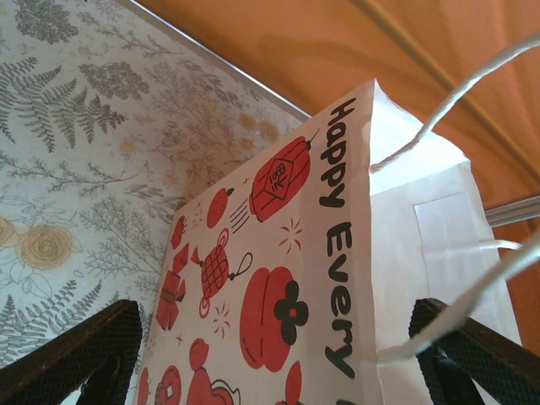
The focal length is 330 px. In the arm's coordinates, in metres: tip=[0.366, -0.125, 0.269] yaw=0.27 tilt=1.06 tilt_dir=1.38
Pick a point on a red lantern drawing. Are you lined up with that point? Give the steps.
Red lantern drawing: pixel (283, 177)
Where the gripper would land, going straight down: (90, 342)
Offset right in the image: about 0.053 m
Offset up in the image: about 0.090 m
Image right, in the arm's axes = (cos(yaw), sin(yaw)) = (cos(0.27), sin(0.27)) = (0.964, 0.267)
Image up, in the arm's axes = (-sin(yaw), cos(yaw)) = (-0.267, 0.964)
Move = offset right * image right + offset up * image up = 0.053 * (0.964, 0.267) + 0.090 * (-0.267, 0.964) = (0.027, 0.101) m
Goal = tip + move = (0.366, -0.125) + (0.027, 0.101) = (0.393, -0.024) m
Length of the move = sqrt(0.027^2 + 0.101^2) = 0.105 m
Lined up (within 0.02 m)? 0.105 >= 0.02, so no
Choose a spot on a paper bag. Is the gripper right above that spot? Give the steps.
Paper bag: pixel (253, 287)
Where the gripper would land, going straight down: (90, 342)
Offset right in the image: about 0.050 m
Offset up in the image: about 0.027 m
Image right, in the arm's axes = (cos(yaw), sin(yaw)) = (cos(0.27), sin(0.27)) = (0.964, 0.267)
Image up, in the arm's axes = (-sin(yaw), cos(yaw)) = (-0.267, 0.964)
Move = offset right * image right + offset up * image up = 0.050 * (0.964, 0.267) + 0.027 * (-0.267, 0.964) = (0.041, 0.039) m
Goal = tip + move = (0.366, -0.125) + (0.041, 0.039) = (0.407, -0.086) m
Length of the move = sqrt(0.041^2 + 0.039^2) = 0.057 m
Lined up (within 0.02 m)? 0.057 >= 0.02, so no
